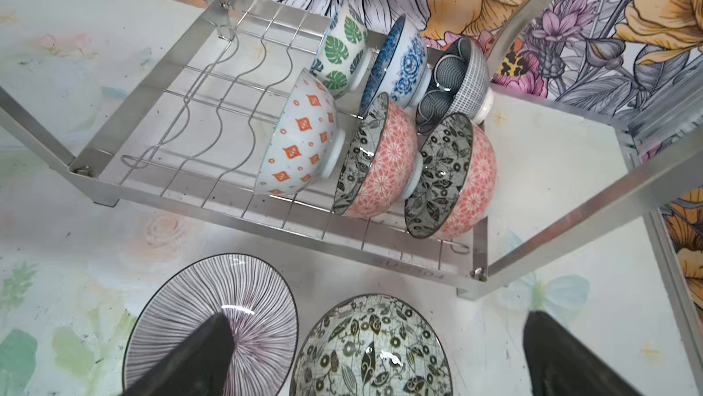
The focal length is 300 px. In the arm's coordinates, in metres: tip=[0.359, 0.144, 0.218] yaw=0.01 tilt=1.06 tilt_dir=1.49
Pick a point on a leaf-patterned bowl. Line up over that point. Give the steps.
Leaf-patterned bowl: pixel (370, 360)
Where the gripper would land: (340, 355)
Gap right in the image ≈ 0.026 m
Gap up in the image ≈ -0.003 m
Image right, in the arm's axes = (cos(yaw), sin(yaw)) = (cos(0.01), sin(0.01)) = (1.000, 0.010)
Image up, in the arm's axes = (-sin(yaw), cos(yaw)) = (-0.010, 1.000)
Move = gap right × image right + gap up × image up = 0.026 × (1.000, 0.010) + (-0.003) × (-0.010, 1.000) = (0.026, -0.003) m
Target = tip + move = (0.359, 0.144) + (0.026, -0.003) = (0.385, 0.141) m
Length of the move = √(0.026² + (-0.003)²) = 0.026 m
Lined up already (within 0.02 m)? 0.026 ≥ 0.02, so no
